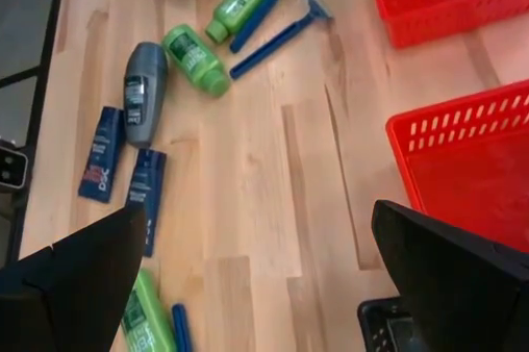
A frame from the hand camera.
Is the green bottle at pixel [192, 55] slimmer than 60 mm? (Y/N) Y
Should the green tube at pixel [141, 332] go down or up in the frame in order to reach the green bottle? up
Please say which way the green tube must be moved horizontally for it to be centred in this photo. right
